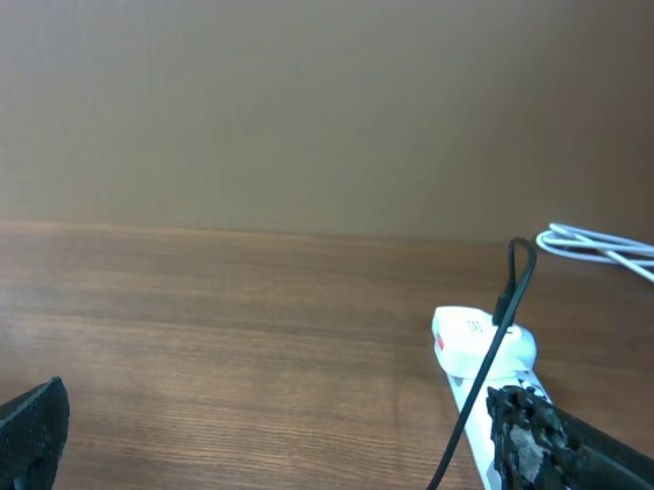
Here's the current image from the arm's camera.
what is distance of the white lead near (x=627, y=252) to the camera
63.6 centimeters

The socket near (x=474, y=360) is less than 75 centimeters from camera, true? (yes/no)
Yes

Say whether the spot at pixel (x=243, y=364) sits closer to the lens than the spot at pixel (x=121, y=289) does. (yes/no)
Yes

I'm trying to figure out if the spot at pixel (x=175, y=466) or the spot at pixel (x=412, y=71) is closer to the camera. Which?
The spot at pixel (x=175, y=466)

